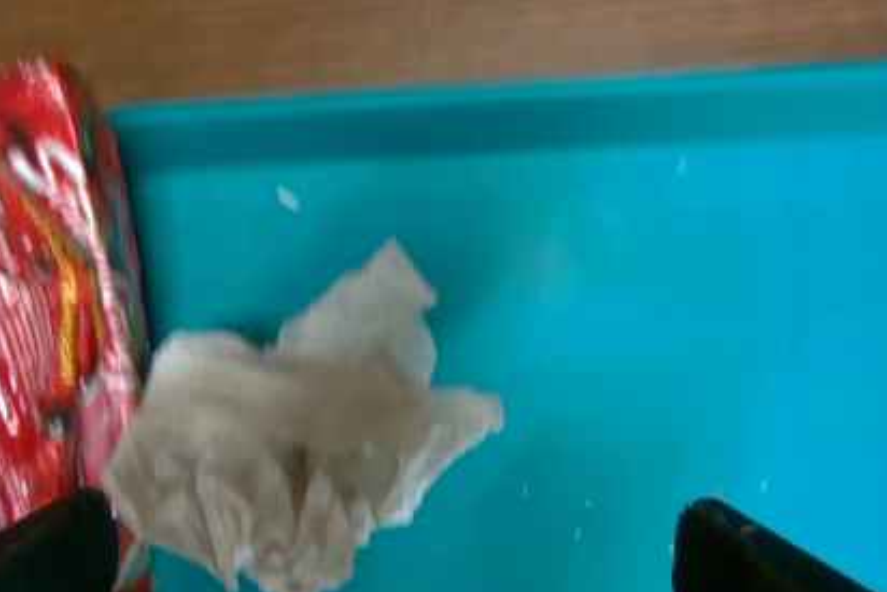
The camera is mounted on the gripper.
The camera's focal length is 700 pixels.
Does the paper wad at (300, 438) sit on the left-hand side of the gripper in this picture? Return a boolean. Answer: True
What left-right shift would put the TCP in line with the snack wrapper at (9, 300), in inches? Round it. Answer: Looks like 3 in left.
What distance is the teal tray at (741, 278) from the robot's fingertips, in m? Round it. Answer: roughly 0.12 m
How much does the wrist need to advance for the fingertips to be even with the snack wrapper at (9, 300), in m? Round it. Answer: That'd be 0.07 m.
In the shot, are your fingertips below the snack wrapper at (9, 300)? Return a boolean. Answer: True.
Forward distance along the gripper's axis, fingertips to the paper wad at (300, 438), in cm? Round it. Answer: Still 4 cm.
